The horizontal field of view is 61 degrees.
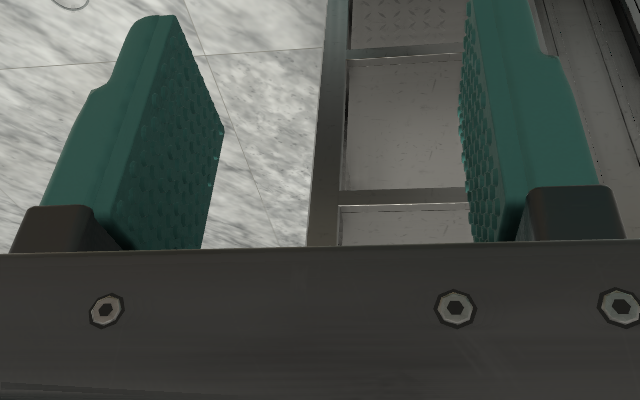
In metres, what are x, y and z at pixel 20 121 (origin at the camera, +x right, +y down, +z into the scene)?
(-0.864, -0.226, 1.573)

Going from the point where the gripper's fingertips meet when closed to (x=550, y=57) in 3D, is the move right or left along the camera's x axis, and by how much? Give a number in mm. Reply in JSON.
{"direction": "right", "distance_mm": 37}

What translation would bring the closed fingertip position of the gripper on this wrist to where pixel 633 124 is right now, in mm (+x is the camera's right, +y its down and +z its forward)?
(380, -61, 536)

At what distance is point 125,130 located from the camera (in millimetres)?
98

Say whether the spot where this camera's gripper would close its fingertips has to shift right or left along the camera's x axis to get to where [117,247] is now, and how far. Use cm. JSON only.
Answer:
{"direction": "left", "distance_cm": 3.7}

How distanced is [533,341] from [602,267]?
0.041 feet

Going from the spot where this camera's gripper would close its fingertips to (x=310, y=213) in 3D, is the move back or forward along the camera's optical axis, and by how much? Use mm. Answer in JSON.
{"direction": "forward", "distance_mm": 532}

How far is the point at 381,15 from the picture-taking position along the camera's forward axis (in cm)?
103.4

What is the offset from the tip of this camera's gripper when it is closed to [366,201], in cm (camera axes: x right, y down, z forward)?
(5.4, 3.2, 53.1)

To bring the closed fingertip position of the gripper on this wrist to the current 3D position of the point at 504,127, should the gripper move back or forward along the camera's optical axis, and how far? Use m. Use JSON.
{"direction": "back", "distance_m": 0.042}

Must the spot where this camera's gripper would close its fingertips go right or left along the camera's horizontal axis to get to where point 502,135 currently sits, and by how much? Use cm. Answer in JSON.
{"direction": "right", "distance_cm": 2.6}

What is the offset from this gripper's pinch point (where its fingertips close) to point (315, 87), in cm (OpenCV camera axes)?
(-1.4, -25.6, 126.4)

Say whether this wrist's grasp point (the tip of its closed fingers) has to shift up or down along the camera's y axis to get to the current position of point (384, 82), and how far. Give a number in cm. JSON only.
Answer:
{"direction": "up", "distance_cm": 15.0}

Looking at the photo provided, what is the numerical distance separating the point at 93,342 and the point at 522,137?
0.07m

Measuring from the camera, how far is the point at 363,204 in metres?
0.66

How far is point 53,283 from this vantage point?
7.3cm

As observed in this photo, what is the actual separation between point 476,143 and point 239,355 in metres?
0.06

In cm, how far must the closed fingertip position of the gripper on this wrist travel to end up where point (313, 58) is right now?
122.6

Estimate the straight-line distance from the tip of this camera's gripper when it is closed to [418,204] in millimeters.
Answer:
534

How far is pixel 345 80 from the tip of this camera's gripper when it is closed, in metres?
0.67
